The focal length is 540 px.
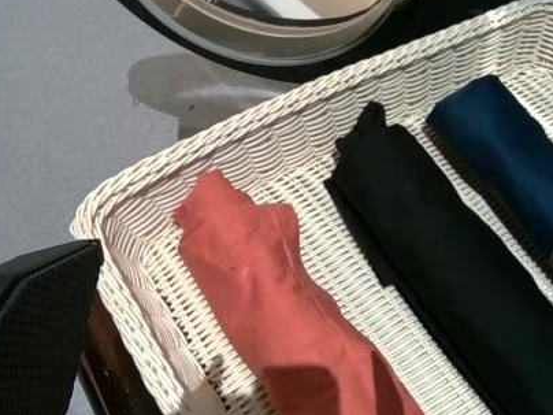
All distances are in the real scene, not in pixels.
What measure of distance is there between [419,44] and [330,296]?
215 mm

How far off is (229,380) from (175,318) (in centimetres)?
5.6

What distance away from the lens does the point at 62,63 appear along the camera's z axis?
0.92 meters

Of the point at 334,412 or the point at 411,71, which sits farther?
the point at 411,71

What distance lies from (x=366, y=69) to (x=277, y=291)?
0.19 m

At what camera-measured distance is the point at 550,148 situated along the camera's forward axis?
402mm

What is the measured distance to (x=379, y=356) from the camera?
0.32 m

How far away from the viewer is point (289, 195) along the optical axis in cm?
41.8

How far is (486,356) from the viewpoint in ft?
1.09

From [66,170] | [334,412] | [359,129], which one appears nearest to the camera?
[334,412]

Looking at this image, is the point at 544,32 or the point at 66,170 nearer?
the point at 544,32

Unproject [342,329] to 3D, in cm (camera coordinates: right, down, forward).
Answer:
(4.0, 7.4, 32.6)

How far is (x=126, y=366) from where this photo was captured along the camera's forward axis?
13.36 inches

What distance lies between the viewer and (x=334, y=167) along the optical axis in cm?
43.1

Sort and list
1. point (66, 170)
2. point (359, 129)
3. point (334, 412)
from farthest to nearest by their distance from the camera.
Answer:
1. point (66, 170)
2. point (359, 129)
3. point (334, 412)

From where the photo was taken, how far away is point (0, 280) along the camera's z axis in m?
0.09

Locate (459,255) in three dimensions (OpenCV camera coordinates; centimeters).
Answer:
(11.8, 3.1, 34.9)

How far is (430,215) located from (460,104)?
11.2 centimetres

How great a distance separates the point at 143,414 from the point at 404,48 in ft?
1.06

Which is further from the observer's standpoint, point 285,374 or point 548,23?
point 548,23

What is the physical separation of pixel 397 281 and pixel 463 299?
48mm

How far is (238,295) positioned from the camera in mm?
340

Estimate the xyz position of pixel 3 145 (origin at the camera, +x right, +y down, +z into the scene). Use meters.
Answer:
(-0.442, -0.100, 0.857)
